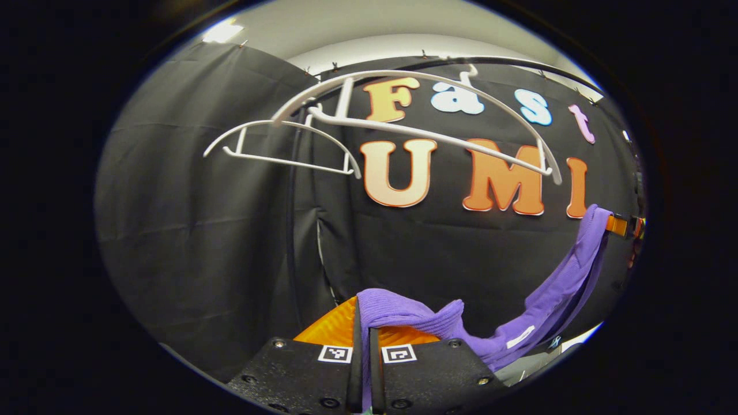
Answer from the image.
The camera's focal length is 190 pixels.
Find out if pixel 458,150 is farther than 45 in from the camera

no

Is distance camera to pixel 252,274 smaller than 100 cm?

yes

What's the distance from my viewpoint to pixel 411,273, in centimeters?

76.4 cm

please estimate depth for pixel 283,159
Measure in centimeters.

74.6 cm

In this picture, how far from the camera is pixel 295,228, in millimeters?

826 mm

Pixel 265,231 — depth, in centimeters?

66.5 cm

